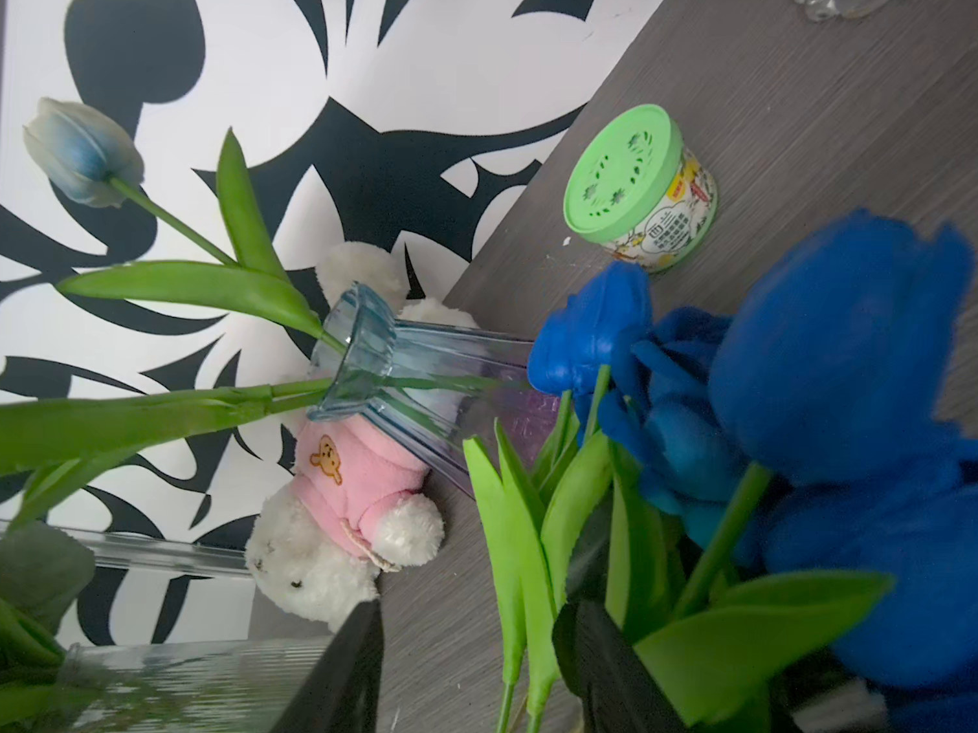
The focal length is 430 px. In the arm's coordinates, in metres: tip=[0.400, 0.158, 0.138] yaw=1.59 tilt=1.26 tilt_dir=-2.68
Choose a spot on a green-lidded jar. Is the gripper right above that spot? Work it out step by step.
Green-lidded jar: at (642, 194)
Going straight down, the gripper lands at: (769, 645)
Error right in the image ~ 0.022 m, ignoring height (the point only appears left of the landing spot because of the viewpoint)
Error up in the image ~ 0.171 m
Image right, in the arm's axes = (cos(yaw), sin(yaw)) = (cos(1.59), sin(1.59)) = (-0.019, 1.000)
Image up, in the arm's axes = (-sin(yaw), cos(yaw)) = (-1.000, -0.019)
Move = error right * image right + error up * image up = 0.022 * (-0.019, 1.000) + 0.171 * (-1.000, -0.019) = (-0.171, 0.019) m
New position = tip + move = (0.400, 0.158) + (-0.171, 0.019) = (0.229, 0.177) m
Length of the move = sqrt((-0.171)**2 + 0.019**2) = 0.172 m
Lined up (within 0.02 m)? 0.172 >= 0.02, so no
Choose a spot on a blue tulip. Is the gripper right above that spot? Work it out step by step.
Blue tulip: at (81, 148)
Going straight down, the gripper lands at: (769, 645)
Error right in the image ~ -0.107 m
Error up in the image ~ 0.166 m
Image right, in the arm's axes = (cos(yaw), sin(yaw)) = (cos(1.59), sin(1.59)) = (-0.019, 1.000)
Image up, in the arm's axes = (-sin(yaw), cos(yaw)) = (-1.000, -0.019)
Move = error right * image right + error up * image up = -0.107 * (-0.019, 1.000) + 0.166 * (-1.000, -0.019) = (-0.164, -0.110) m
New position = tip + move = (0.400, 0.158) + (-0.164, -0.110) = (0.236, 0.048) m
Length of the move = sqrt((-0.164)**2 + (-0.110)**2) = 0.197 m
Lined up (within 0.02 m)? 0.197 >= 0.02, so no
